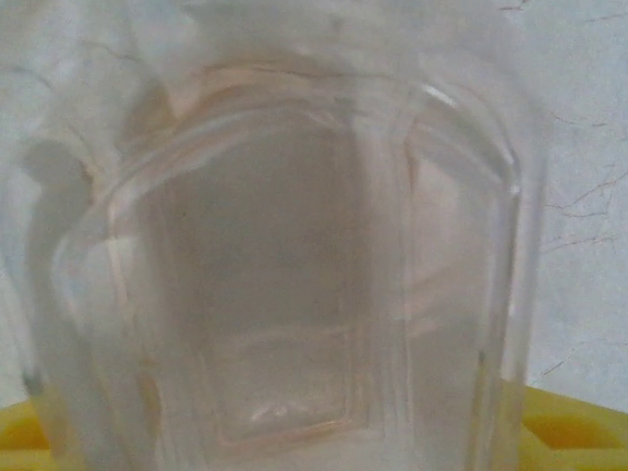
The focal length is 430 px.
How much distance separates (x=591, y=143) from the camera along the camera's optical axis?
0.105 metres

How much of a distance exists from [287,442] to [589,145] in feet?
0.339

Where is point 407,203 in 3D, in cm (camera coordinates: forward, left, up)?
(9.8, -2.1, 0.7)

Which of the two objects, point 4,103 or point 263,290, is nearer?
point 4,103

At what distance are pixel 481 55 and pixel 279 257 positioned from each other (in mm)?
61

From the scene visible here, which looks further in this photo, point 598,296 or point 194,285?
point 598,296

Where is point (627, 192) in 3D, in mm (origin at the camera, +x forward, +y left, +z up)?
(112, -80, 11)

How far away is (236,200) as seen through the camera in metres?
0.089

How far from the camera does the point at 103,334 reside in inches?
3.48

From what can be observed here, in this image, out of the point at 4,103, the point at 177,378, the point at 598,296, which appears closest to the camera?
the point at 4,103

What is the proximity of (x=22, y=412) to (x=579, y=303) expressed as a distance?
13.2 centimetres

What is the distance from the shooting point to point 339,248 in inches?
3.83

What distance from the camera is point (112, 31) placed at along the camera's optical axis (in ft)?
0.240

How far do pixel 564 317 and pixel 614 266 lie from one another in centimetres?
1.9

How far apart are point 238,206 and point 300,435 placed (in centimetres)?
6.0

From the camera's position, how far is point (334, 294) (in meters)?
0.100

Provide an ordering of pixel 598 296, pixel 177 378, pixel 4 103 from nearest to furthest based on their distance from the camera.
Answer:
pixel 4 103, pixel 177 378, pixel 598 296

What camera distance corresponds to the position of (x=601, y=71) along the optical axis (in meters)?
0.099

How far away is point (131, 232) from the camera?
8.6cm

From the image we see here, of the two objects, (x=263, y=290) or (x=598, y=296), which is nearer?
(x=263, y=290)

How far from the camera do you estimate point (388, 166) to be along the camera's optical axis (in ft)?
0.309

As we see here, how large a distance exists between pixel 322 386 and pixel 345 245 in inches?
1.41

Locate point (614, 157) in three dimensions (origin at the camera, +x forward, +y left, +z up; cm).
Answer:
(10.7, -7.4, 1.9)
